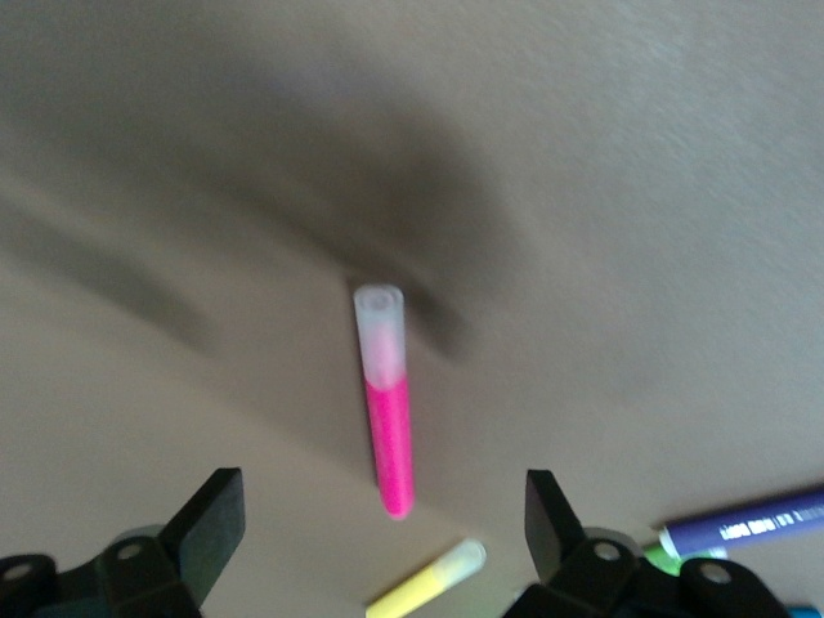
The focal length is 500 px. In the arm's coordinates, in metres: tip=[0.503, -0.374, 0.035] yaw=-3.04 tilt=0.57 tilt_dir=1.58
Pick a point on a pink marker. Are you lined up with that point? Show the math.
Pink marker: at (388, 412)
Where the gripper would land: (393, 416)
Error right in the picture ~ -0.002 m
Error up in the picture ~ 0.002 m
Picture right, in the arm's axes = (cos(yaw), sin(yaw)) = (cos(-3.04), sin(-3.04)) = (-0.995, -0.101)
Picture up, in the arm's axes = (-sin(yaw), cos(yaw)) = (0.101, -0.995)
Move = error right * picture right + error up * picture up = -0.002 * (-0.995, -0.101) + 0.002 * (0.101, -0.995) = (0.002, -0.002) m
Target = tip + move = (0.503, -0.374) + (0.002, -0.002) = (0.505, -0.376) m
Distance to move = sqrt(0.002**2 + (-0.002)**2) = 0.003 m
Lined up (within 0.02 m)? 0.003 < 0.02, so yes
